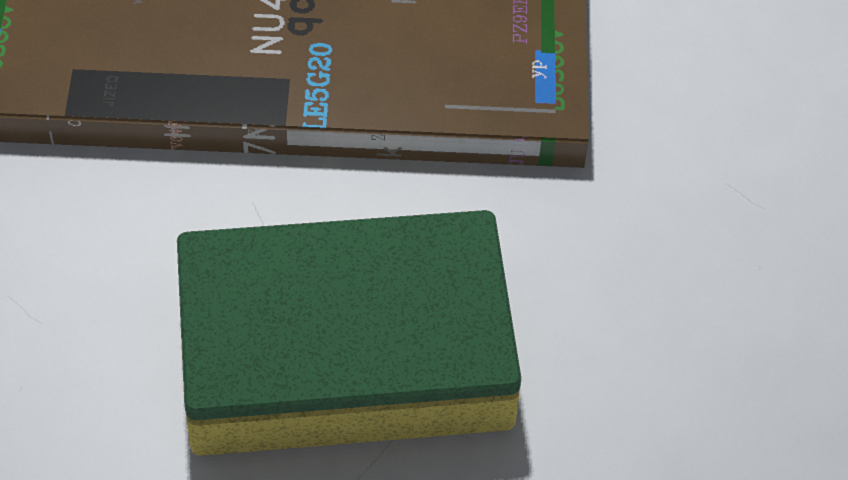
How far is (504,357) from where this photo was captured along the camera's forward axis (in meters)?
0.55

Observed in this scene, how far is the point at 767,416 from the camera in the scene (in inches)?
22.50

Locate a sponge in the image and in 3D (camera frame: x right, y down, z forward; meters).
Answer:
[345, 332], at (-0.022, 0.026, 0.551)

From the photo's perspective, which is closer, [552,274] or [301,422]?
[301,422]

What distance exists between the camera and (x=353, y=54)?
0.63 metres

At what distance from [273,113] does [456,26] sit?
0.07 m

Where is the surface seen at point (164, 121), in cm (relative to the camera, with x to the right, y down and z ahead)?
(-8.2, -3.7, 61.0)

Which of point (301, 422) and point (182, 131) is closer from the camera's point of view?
point (301, 422)

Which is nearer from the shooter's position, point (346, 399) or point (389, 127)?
point (346, 399)

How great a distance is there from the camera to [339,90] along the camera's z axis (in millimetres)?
619

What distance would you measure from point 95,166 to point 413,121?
10.2 centimetres

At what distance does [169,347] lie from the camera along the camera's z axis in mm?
578

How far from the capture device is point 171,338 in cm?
58.0

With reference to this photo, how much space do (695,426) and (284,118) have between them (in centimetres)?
16.1

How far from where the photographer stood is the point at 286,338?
0.55m

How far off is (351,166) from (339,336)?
86 millimetres

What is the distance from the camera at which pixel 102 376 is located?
22.52 inches

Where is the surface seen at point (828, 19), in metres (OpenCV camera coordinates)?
(0.138, -0.075, 0.661)
